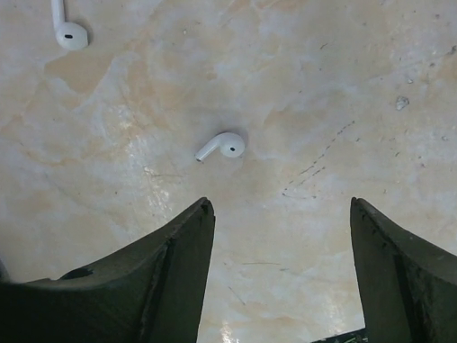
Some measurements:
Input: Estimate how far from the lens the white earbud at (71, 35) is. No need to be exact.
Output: 201 millimeters
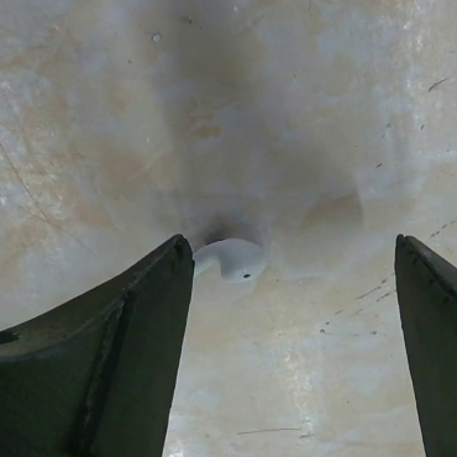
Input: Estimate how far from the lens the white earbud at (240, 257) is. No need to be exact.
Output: 161 millimeters
